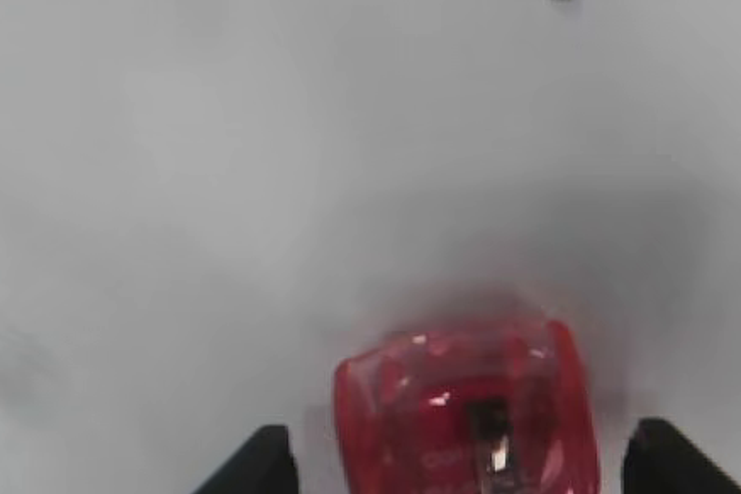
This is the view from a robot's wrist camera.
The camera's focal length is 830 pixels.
The gap from the gripper tips to the red pencil sharpener @ <467, 457> is around 0.3 centimetres.
